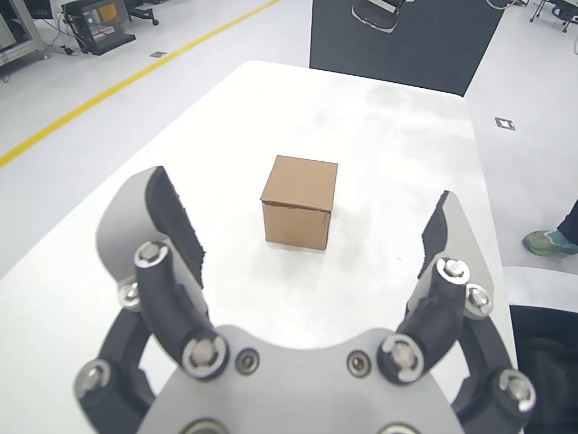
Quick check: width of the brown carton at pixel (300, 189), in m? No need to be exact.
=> ~0.08 metres
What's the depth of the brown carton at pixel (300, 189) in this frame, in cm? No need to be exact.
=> ~31 centimetres
